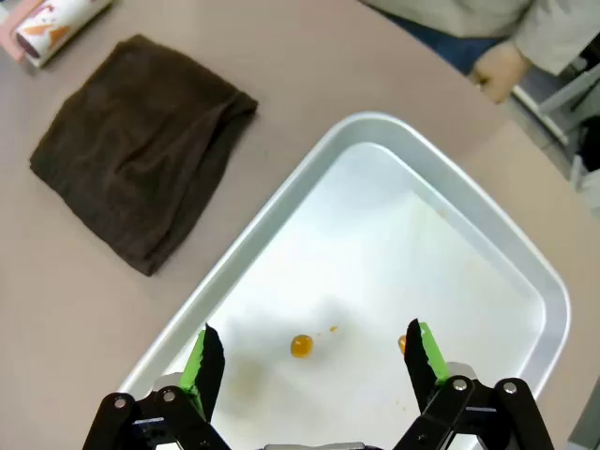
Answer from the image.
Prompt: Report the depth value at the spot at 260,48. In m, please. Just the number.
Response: 0.280

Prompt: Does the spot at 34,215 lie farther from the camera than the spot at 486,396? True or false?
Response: True.

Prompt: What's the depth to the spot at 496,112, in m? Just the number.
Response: 0.306

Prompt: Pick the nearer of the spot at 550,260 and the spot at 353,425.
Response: spot at 353,425

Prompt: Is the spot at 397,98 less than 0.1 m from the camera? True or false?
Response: False.

